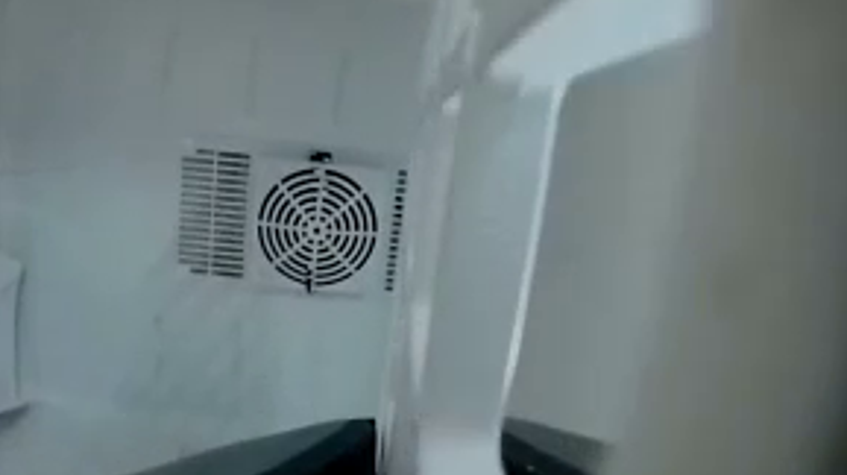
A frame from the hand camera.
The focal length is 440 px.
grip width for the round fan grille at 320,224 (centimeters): 7.5
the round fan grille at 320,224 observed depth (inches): 10.2
